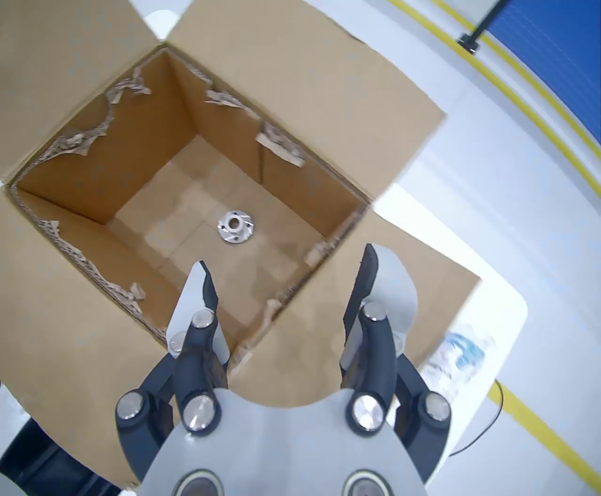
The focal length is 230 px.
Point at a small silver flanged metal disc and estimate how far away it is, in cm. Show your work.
Position in the image: (235, 227)
Edge pixels: (217, 227), (253, 227)
Size in the image = 253 - 217 = 36 px
Real size ≈ 5.8 cm
Depth = focal length × real size / size in the image = 230 × 5.8 / 36 = 37.1 cm
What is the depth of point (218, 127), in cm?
32.1
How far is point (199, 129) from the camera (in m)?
0.368
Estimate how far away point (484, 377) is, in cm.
39.3
